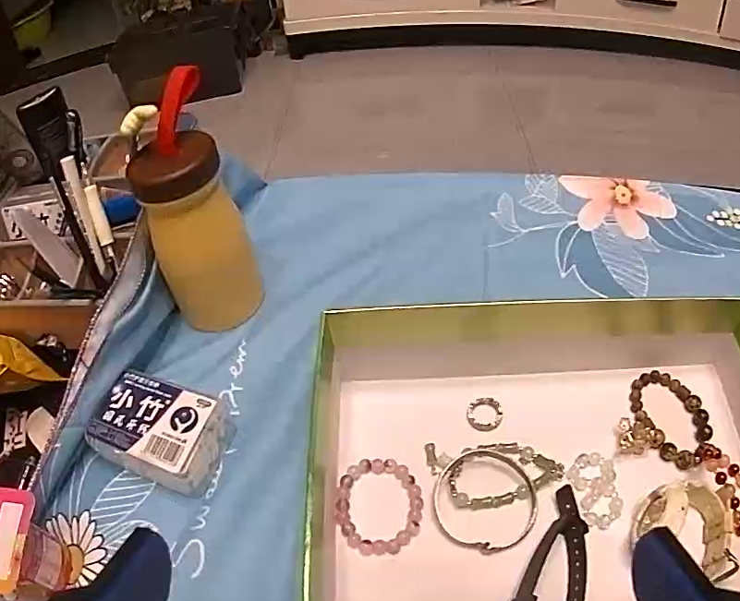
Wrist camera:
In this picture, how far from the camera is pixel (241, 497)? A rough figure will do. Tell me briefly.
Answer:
Measured from the camera, pixel (241, 497) is 32 centimetres away.
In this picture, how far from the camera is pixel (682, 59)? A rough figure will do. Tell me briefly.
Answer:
Measured from the camera, pixel (682, 59) is 168 centimetres away.
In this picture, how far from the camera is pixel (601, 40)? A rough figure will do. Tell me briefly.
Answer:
Measured from the camera, pixel (601, 40) is 166 centimetres away.
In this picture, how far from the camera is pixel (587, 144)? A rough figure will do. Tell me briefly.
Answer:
Measured from the camera, pixel (587, 144) is 135 centimetres away.
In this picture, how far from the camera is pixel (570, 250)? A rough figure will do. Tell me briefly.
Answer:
Measured from the camera, pixel (570, 250) is 44 centimetres away.
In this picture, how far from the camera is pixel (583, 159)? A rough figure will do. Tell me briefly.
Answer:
Measured from the camera, pixel (583, 159) is 131 centimetres away.
